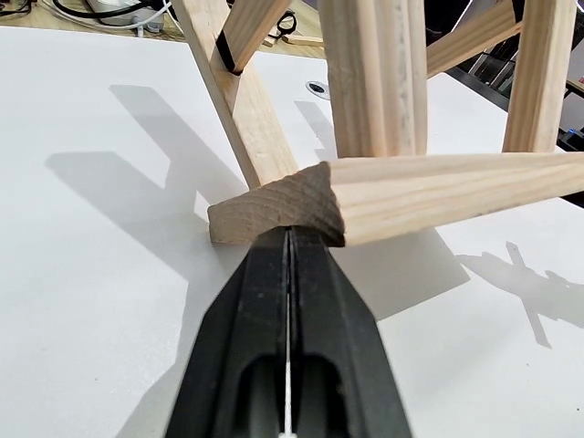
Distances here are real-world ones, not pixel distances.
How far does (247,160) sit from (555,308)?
329 mm

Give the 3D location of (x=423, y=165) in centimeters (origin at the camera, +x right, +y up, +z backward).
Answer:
(4.7, 2.1, -9.7)

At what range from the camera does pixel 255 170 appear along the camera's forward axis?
0.16 metres

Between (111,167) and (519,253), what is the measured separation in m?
0.42

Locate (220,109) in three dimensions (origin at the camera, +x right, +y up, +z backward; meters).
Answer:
(-0.042, 0.069, -0.165)

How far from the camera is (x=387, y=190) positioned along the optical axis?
8.8 cm

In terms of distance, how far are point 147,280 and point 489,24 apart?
0.29 meters

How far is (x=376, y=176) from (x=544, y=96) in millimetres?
139

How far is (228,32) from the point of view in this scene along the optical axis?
150mm

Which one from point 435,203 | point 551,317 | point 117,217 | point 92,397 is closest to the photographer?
point 435,203

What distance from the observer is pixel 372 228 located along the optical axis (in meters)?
0.08

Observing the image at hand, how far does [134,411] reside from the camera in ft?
0.42

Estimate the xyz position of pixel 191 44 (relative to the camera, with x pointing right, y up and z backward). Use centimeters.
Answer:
(-5.8, 10.6, -16.2)

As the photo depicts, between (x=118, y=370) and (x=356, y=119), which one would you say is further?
(x=118, y=370)

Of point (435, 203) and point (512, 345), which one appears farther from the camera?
point (512, 345)

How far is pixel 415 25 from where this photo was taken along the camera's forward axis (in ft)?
0.32

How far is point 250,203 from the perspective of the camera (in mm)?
130

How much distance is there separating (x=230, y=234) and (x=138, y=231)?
71 millimetres

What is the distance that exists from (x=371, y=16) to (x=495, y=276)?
27.8 centimetres

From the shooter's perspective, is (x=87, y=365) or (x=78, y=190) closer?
(x=87, y=365)

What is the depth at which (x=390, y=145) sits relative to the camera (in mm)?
98

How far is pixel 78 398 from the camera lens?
123mm

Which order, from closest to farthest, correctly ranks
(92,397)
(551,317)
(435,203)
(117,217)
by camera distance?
(435,203)
(92,397)
(117,217)
(551,317)
